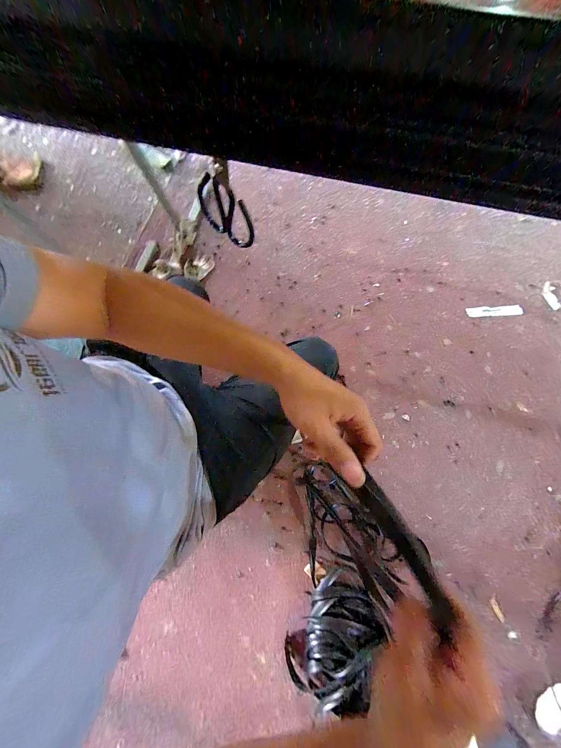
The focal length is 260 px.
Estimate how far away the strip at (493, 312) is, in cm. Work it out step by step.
Edges: (465, 313), (523, 310)
True size ~ 24.6 cm
Size in the image = sqrt((523 - 465)**2 + (313 - 310)**2) = 58 px
Distance = focal length * true size / size in the image = 260 * 24.6 / 58 = 110.3 cm
